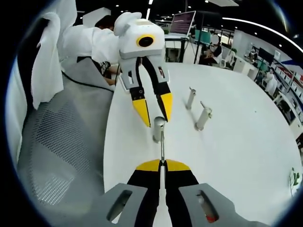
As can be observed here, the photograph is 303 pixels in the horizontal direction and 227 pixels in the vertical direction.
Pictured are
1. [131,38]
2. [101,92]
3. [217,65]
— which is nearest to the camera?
[131,38]

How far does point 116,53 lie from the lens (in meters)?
0.183

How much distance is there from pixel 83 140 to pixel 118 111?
130 mm

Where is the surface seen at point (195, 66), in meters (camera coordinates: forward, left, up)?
(0.559, -0.242, 0.314)

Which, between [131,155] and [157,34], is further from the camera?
[131,155]

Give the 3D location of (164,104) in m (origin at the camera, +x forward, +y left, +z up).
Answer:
(0.166, -0.011, 0.019)

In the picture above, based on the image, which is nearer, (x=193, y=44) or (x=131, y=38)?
(x=131, y=38)

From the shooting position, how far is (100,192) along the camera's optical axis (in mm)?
137

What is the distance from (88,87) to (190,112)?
314 mm

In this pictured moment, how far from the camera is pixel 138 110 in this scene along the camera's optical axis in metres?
0.157

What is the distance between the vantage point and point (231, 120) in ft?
0.861

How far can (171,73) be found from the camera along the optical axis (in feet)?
1.504

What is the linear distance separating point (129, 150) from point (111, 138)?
0.055m

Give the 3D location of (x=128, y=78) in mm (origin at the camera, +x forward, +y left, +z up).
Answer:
(154, 49, 62)

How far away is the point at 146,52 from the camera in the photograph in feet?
0.484

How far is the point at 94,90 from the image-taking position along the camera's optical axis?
10.37 inches

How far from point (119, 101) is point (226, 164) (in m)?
0.350

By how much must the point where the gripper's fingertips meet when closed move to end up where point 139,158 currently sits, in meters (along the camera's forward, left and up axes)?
(0.061, 0.041, -0.024)

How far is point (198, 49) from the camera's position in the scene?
1.693 metres

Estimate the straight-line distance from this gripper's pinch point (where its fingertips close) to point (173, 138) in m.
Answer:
0.101

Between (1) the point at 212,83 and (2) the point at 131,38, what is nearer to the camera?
(2) the point at 131,38

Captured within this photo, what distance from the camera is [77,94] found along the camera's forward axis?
0.662ft

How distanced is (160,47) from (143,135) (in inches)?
7.25

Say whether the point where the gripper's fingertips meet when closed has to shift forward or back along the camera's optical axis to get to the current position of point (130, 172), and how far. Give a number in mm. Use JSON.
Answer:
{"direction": "forward", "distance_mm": 40}

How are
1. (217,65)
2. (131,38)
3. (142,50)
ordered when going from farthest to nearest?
1. (217,65)
2. (142,50)
3. (131,38)

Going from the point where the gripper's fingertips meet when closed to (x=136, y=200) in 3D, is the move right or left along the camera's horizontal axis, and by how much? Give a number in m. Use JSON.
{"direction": "left", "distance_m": 0.016}

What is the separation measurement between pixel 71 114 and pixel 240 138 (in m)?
0.458
